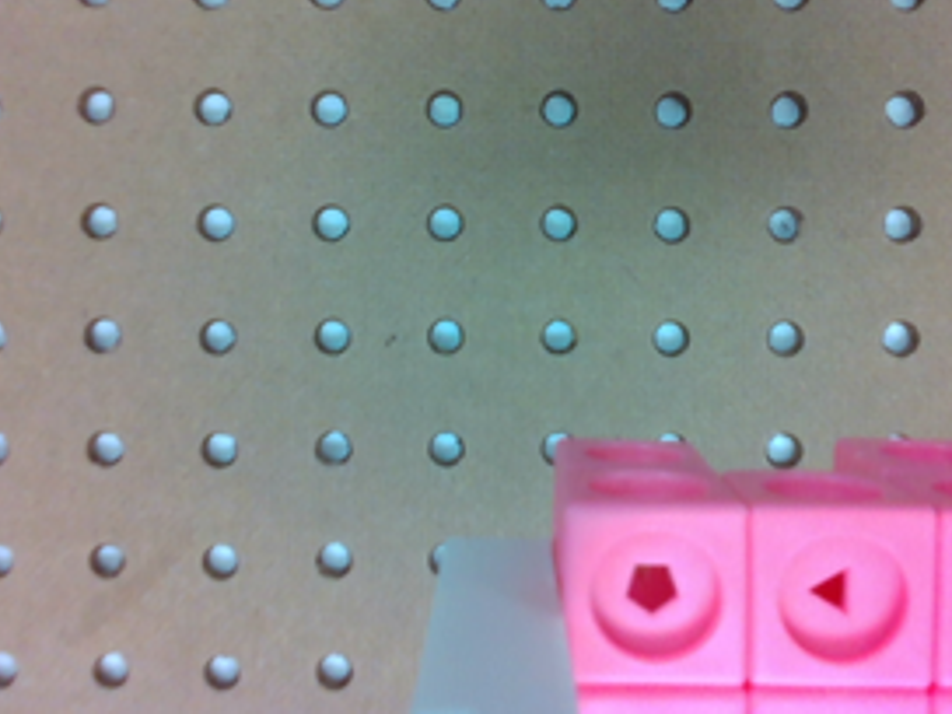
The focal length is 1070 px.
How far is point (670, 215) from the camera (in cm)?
24.1
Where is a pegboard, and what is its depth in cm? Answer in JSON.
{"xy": [145, 208], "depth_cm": 23.8}
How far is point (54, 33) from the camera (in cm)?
23.6
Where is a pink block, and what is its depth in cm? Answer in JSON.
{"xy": [841, 544], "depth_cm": 11.1}
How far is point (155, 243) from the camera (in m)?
0.238
